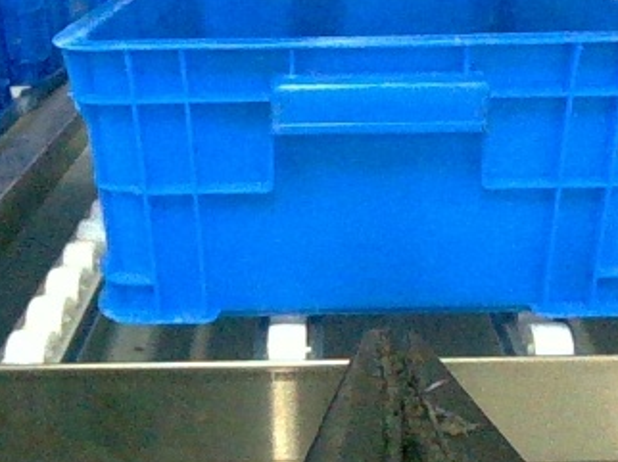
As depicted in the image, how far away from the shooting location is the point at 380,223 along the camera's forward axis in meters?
0.406

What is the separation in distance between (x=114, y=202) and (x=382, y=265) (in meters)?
0.147

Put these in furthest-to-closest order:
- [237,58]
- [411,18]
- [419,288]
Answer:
[411,18] → [419,288] → [237,58]

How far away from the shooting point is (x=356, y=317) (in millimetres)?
444

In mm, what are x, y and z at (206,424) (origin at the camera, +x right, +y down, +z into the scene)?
(-51, 96, 387)

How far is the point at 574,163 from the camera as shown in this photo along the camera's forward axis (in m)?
0.391

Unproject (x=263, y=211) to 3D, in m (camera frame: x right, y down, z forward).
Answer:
(-0.024, -0.010, 0.402)

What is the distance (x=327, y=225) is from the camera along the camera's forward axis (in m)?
0.407

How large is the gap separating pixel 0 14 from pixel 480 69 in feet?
2.020

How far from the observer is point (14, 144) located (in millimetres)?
654

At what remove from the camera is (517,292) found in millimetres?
429

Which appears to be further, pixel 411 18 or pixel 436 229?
pixel 411 18

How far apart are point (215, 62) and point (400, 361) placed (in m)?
0.293

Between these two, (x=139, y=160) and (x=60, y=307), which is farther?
(x=60, y=307)

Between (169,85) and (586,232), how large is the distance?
0.760 ft

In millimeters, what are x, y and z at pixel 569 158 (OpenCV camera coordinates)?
(133, -38, 390)

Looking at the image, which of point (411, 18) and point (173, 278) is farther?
point (411, 18)

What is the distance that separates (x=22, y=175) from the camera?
598 millimetres

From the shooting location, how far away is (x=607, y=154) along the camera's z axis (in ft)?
1.276

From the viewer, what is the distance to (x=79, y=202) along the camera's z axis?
2.240 ft

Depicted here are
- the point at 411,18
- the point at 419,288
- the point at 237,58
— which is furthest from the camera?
the point at 411,18

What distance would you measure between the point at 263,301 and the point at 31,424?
0.134m

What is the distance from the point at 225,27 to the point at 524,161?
0.455 m
